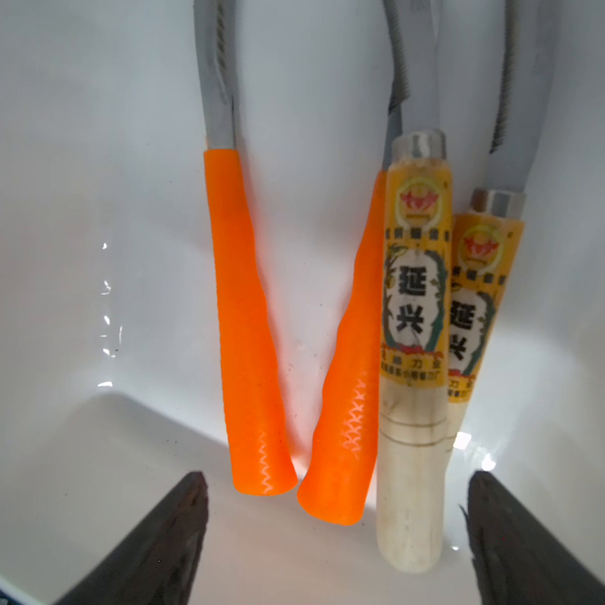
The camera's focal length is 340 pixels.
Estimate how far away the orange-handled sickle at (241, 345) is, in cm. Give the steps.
Actual size ≈ 13.7 cm
Opposite edges: (209, 150), (267, 495)
Size in the image = √((267 - 209)² + (495 - 150)²) = 350 px
Depth = focal length × actual size / size in the image = 340 × 13.7 / 350 = 13.3 cm
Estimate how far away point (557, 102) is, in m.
0.11
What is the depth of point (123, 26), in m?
0.14
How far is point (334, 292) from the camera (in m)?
0.15
